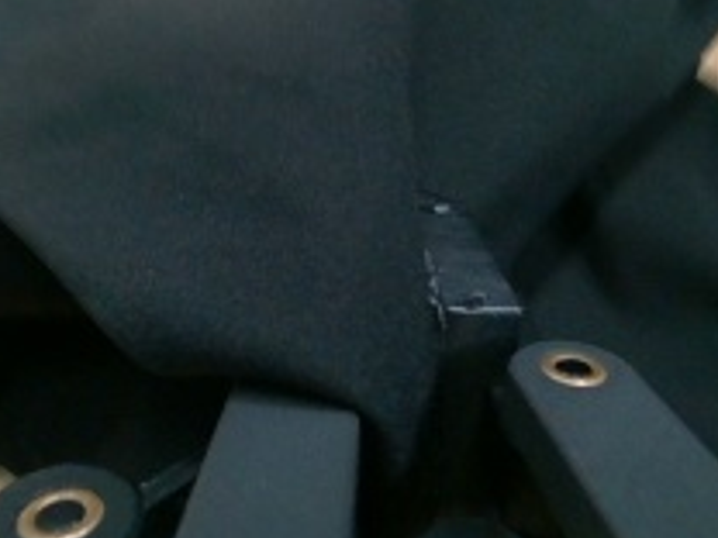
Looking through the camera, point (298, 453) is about 0.066 m away.
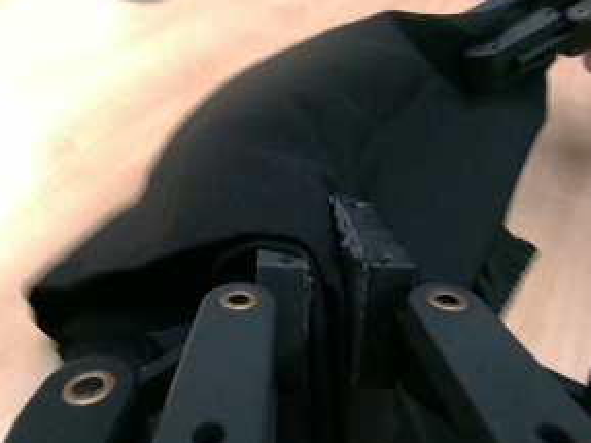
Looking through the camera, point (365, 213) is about 0.108 m away.
